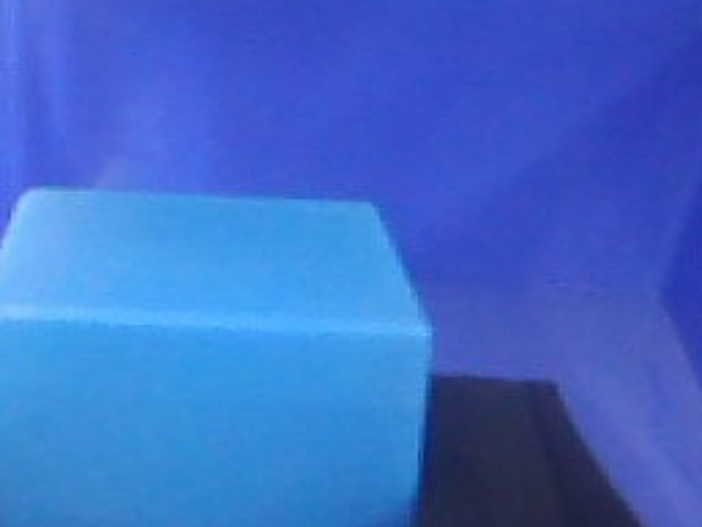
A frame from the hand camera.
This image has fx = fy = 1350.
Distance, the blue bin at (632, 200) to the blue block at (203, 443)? 55.6 cm
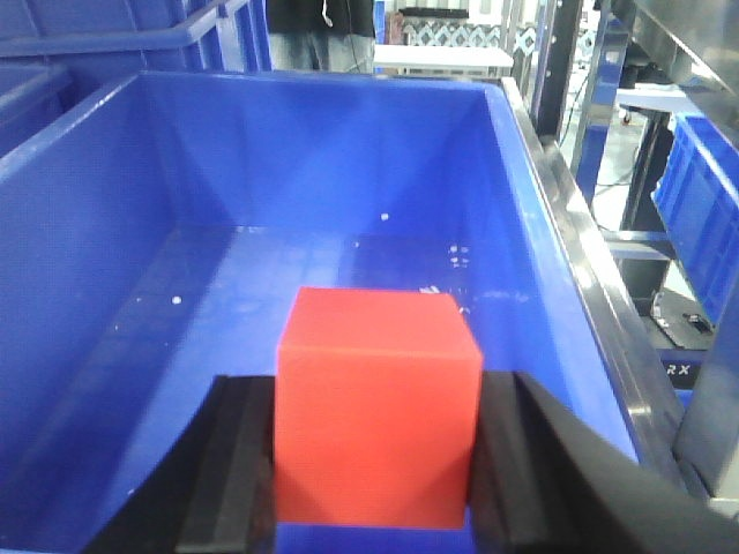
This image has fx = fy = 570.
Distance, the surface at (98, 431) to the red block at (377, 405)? 37.5 cm
